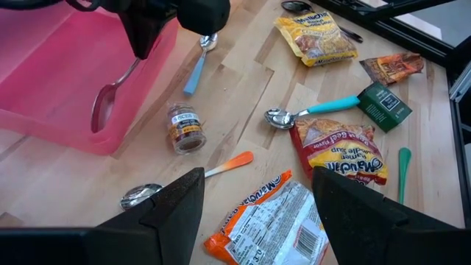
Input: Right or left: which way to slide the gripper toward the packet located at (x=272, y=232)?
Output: Right.
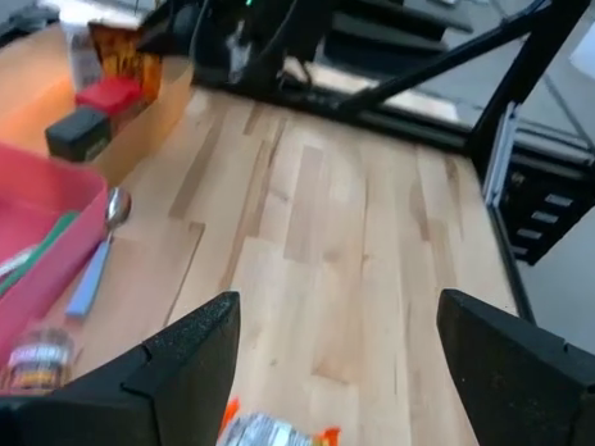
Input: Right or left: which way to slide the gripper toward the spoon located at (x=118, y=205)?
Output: Left.
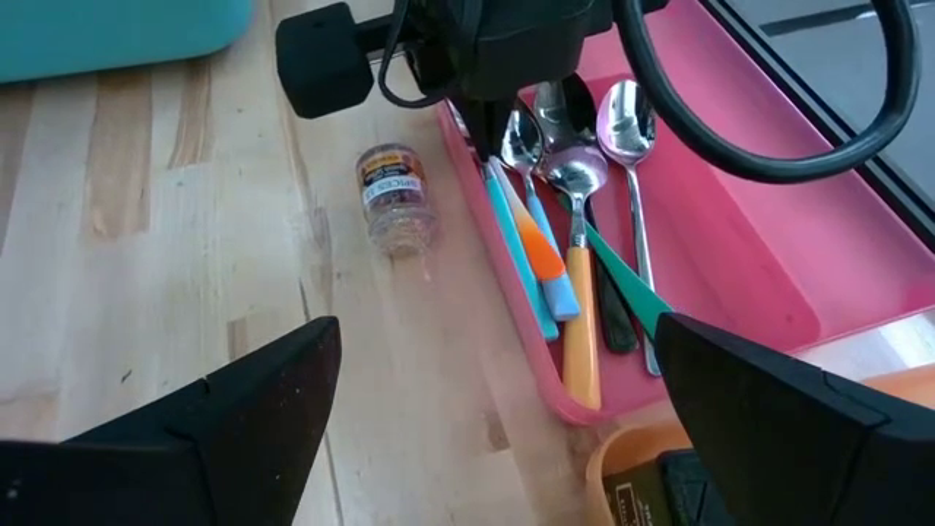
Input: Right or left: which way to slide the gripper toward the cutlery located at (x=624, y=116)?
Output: Right.
